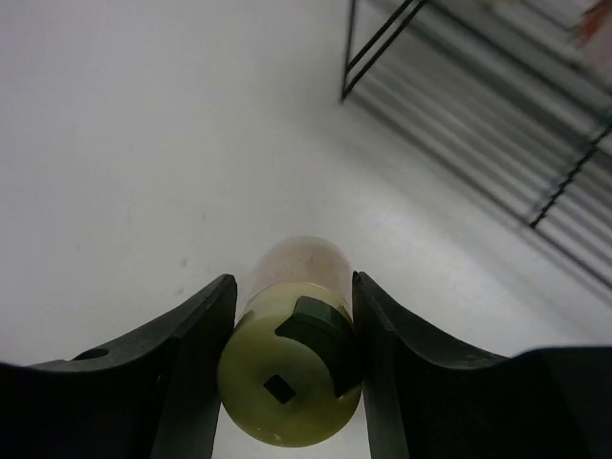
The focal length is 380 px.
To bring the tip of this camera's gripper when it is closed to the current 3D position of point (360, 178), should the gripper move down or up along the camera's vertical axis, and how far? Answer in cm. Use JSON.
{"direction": "up", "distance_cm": 7.1}

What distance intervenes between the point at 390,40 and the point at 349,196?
17.1 centimetres

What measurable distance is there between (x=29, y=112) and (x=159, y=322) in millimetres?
417

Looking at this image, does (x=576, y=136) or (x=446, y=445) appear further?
(x=576, y=136)

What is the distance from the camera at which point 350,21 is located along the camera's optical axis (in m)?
0.40

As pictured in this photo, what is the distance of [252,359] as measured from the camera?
0.376 feet

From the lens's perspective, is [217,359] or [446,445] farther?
[217,359]

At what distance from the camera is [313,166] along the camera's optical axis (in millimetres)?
371

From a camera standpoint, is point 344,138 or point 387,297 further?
point 344,138

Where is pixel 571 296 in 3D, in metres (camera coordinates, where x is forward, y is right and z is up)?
(0.342, 0.241, -0.059)

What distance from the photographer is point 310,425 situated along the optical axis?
0.374 feet

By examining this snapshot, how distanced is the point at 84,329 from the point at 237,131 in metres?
0.24

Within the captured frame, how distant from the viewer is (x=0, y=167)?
15.00 inches

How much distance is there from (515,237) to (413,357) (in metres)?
0.34

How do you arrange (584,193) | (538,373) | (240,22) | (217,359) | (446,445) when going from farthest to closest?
(240,22) → (584,193) → (217,359) → (446,445) → (538,373)

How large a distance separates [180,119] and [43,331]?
0.24 meters

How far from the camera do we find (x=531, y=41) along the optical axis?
38.5 cm

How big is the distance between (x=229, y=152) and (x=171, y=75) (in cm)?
10.8

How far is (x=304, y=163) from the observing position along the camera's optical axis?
1.220 feet

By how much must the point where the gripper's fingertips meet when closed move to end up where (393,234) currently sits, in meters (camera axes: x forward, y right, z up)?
(0.208, 0.086, 0.017)

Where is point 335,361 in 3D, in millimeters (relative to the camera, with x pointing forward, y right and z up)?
(108, 8, -37)

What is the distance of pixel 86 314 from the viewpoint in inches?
13.87

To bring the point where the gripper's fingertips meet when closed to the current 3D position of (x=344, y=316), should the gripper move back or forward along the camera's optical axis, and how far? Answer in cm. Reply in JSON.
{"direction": "back", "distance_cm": 2.2}

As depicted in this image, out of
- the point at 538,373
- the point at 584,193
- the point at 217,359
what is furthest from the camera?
the point at 584,193

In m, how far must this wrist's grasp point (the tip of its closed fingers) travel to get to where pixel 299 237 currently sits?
0.21

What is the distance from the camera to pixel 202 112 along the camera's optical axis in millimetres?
384

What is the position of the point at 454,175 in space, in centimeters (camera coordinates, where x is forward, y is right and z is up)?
(36.5, 14.2, 5.5)
